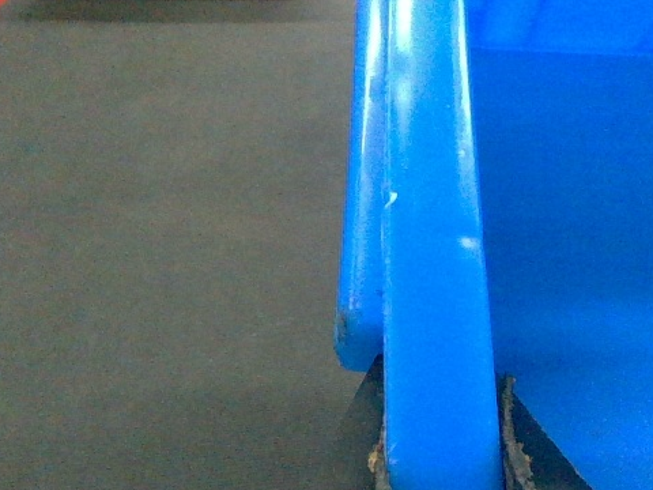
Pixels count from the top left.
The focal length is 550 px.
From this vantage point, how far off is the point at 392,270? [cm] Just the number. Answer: 8.0
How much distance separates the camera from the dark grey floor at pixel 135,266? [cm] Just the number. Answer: 47.8
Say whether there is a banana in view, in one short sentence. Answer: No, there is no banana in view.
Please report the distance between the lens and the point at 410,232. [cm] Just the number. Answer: 8.3
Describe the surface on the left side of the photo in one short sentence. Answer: It is a plain, dull grey-brown surface.
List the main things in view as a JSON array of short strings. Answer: ["shiny blue plastic container with a rounded rim", "dark gripper jaws at the bottom edge", "grey-brown surface"]
